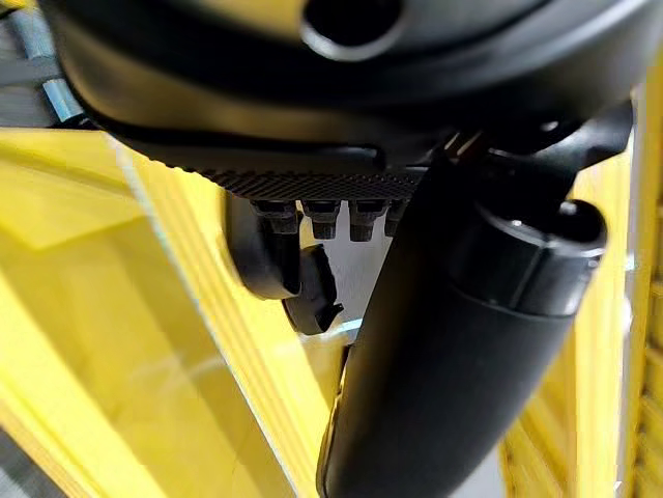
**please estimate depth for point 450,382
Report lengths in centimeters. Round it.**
The depth is 7cm.

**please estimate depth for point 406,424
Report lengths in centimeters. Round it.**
The depth is 7cm.

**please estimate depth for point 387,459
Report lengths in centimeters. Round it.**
The depth is 8cm.

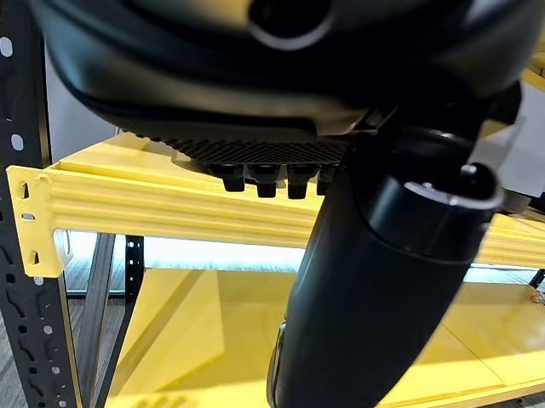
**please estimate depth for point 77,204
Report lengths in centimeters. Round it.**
The depth is 21cm.

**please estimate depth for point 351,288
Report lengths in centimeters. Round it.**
The depth is 7cm.

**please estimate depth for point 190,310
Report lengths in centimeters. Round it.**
The depth is 55cm.

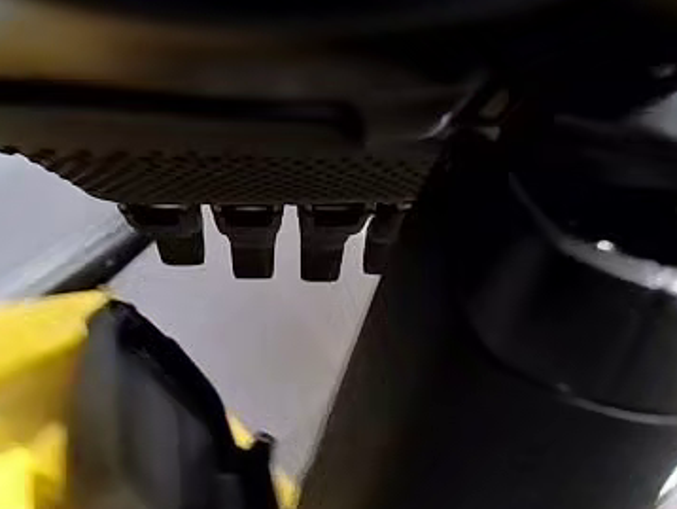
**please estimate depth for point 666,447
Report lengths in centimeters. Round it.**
The depth is 6cm.

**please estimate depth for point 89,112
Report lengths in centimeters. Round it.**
The depth is 6cm.

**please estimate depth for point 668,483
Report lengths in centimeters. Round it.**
The depth is 6cm.

